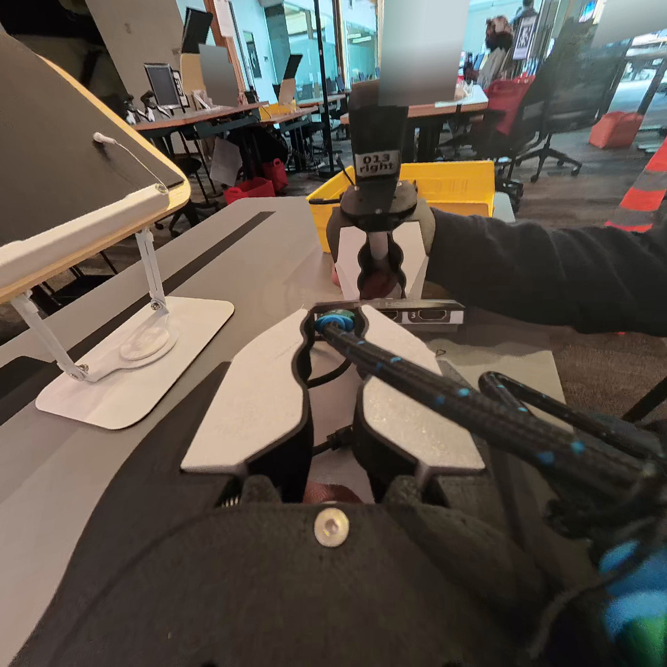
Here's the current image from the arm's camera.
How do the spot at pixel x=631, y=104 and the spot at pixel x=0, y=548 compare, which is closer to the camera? spot at pixel x=0, y=548
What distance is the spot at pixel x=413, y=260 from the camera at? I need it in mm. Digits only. 229
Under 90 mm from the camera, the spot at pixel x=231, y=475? yes
